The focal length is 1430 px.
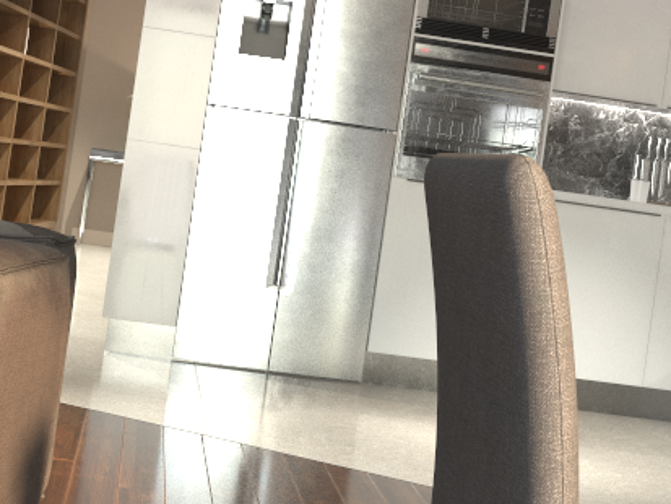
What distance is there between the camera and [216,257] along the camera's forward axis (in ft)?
21.2

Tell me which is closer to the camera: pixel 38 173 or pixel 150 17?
pixel 150 17

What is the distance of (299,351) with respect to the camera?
653 centimetres

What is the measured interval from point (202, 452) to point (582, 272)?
2.68 meters

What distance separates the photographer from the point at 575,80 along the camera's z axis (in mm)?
6863

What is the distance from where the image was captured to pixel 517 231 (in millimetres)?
1081

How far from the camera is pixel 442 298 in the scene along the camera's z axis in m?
1.36

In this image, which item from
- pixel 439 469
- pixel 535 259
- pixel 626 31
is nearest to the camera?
pixel 535 259

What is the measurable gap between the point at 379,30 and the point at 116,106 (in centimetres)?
682

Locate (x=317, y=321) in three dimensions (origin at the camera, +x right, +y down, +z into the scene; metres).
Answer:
(-0.08, 0.31, 6.53)

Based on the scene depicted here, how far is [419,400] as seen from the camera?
633 centimetres

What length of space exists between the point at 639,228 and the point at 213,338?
2.04m

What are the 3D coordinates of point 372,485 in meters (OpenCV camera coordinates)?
(0.11, 0.71, 4.46)

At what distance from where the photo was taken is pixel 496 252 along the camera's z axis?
1129 millimetres

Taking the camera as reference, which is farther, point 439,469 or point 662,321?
point 662,321

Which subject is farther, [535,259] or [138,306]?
[138,306]

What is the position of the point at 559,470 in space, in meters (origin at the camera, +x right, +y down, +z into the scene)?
(0.17, 0.16, 1.08)

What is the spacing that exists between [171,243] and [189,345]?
0.47 metres

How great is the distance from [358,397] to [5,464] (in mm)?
3437

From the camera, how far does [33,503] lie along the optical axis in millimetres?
3193

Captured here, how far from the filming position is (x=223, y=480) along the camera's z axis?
4.22 m

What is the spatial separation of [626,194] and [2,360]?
505cm

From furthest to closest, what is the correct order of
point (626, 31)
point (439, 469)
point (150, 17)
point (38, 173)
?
point (38, 173) > point (626, 31) > point (150, 17) > point (439, 469)
